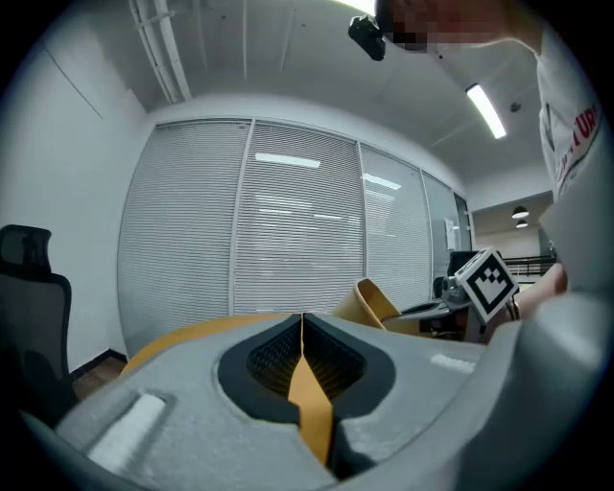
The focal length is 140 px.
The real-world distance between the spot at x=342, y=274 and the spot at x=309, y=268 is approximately 29.7 cm.
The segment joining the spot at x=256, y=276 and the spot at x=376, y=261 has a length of 104.7 cm.
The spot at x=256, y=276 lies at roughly 99.2 cm from the camera.
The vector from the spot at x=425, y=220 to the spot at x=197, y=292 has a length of 249.4 cm.
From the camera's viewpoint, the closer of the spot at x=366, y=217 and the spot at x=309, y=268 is the spot at x=309, y=268.
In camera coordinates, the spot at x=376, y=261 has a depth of 126.2 cm.
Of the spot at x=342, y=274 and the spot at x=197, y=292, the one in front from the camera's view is the spot at x=197, y=292.
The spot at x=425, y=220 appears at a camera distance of 153.7 cm.
